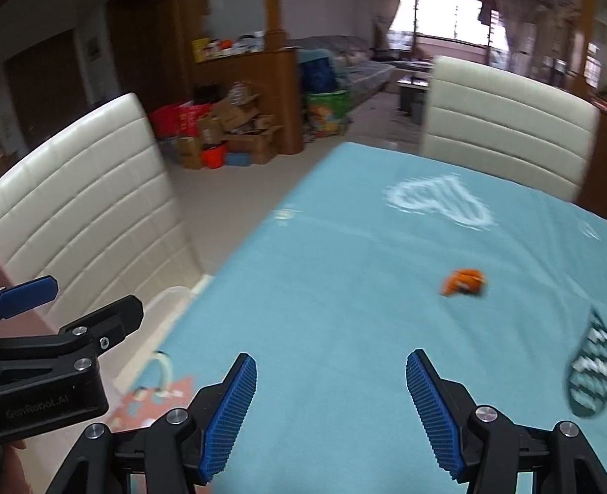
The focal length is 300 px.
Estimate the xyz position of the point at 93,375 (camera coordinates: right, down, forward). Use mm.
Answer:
(-70, 39, 74)

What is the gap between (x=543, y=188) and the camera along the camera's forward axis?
0.517 metres

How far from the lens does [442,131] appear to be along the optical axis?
1.919 ft

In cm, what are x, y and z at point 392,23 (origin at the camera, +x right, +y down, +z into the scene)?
(151.5, -428.9, 437.5)

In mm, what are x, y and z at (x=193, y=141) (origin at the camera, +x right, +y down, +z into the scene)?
(-896, -865, 2237)

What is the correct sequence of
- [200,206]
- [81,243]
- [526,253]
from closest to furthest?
1. [526,253]
2. [81,243]
3. [200,206]

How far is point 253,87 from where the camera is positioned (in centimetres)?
209.5

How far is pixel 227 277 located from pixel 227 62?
233.0 centimetres

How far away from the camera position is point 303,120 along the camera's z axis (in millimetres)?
2525

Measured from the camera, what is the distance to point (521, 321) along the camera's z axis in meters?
0.250

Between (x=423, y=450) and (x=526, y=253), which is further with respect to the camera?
(x=526, y=253)

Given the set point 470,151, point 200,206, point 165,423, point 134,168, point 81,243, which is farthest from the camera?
point 200,206

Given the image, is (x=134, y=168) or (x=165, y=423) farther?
(x=134, y=168)

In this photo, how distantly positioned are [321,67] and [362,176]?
2.420 m

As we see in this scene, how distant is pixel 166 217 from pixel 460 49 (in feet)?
19.843

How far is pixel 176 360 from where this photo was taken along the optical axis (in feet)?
0.862

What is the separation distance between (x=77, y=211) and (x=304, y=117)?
238.5cm

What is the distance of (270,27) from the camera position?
1784 mm

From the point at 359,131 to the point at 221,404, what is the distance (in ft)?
9.519

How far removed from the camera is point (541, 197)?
0.422 meters

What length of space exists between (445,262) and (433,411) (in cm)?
27.8

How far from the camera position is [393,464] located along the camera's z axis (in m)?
0.175

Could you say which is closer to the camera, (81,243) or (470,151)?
(81,243)
